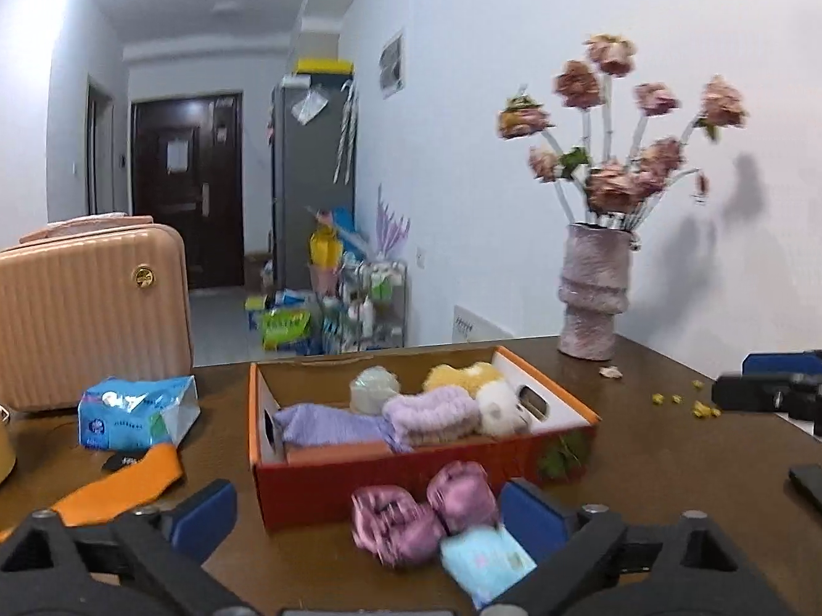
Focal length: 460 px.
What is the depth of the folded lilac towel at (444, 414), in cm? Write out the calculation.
Real size ~ 10.0 cm
Opposite edges: (392, 426), (479, 406)
Size in the image = sqrt((479 - 392)**2 + (426 - 406)**2) = 89 px
Distance = focal length * real size / size in the image = 460 * 10.0 / 89 = 51.7 cm
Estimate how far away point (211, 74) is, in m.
3.720
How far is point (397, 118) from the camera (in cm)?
210.1
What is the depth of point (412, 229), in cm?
210.2
